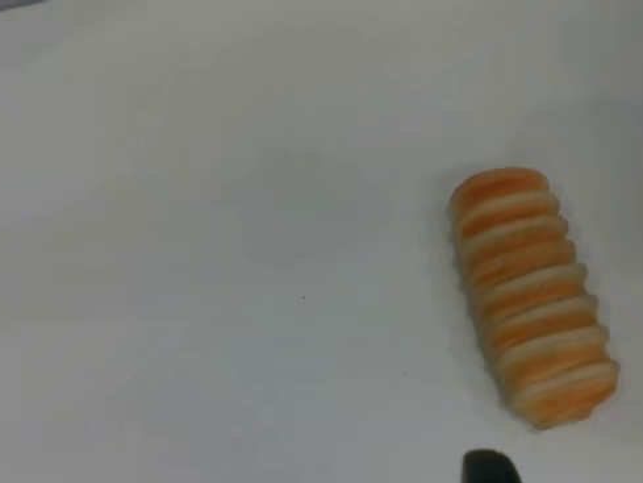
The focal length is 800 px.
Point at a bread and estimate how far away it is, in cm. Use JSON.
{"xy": [543, 334], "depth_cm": 42.0}
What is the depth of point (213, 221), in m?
0.486
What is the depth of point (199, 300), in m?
0.473
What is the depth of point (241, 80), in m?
0.513
